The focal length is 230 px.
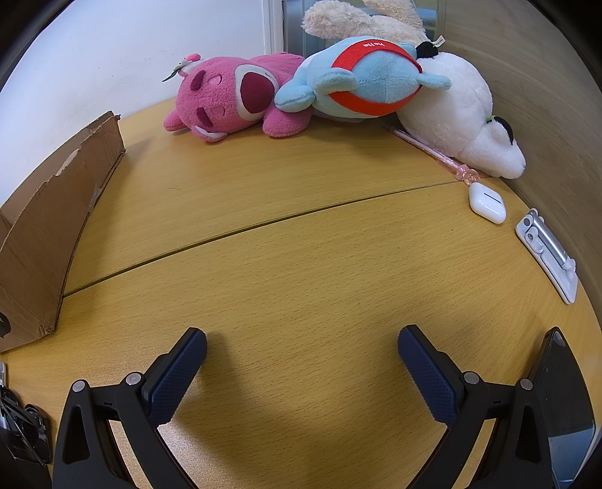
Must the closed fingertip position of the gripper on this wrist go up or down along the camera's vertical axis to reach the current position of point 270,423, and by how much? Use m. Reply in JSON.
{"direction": "down", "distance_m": 0.036}

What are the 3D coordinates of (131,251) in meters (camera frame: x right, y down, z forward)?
(-0.132, -0.007, 0.145)

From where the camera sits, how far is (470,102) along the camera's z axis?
0.14 metres

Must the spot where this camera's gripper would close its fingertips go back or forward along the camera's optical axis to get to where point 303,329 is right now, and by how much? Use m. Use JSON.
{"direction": "back", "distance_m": 0.018}

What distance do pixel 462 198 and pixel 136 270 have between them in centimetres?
28.0

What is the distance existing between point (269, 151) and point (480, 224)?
21.6 cm

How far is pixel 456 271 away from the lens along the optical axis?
0.419 feet

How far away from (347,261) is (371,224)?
1.49 inches

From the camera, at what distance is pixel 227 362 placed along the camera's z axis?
0.10 m

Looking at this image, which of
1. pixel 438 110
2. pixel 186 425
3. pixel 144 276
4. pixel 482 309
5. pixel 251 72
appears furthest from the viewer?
pixel 251 72

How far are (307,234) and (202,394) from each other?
0.11 meters

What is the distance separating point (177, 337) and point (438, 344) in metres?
0.14

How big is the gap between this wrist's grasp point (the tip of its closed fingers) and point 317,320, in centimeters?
1.8

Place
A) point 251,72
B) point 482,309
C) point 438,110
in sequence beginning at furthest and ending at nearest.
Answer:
1. point 251,72
2. point 438,110
3. point 482,309

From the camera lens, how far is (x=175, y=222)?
0.16 m

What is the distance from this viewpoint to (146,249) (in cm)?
14.6

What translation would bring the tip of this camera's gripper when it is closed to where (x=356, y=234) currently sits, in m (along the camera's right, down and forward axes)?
(0.034, -0.054, 0.018)

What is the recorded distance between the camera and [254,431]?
81mm

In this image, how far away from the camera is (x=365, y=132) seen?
250mm

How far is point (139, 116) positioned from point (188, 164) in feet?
1.92

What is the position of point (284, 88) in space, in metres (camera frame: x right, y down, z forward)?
(-0.019, -0.191, 0.203)

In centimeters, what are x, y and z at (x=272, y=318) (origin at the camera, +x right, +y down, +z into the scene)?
(-1.5, 2.9, 11.5)

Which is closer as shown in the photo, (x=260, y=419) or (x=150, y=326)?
(x=260, y=419)

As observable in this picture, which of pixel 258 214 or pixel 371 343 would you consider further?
pixel 258 214

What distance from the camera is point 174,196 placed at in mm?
183

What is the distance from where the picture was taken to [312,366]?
0.326 feet

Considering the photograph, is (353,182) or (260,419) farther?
(353,182)
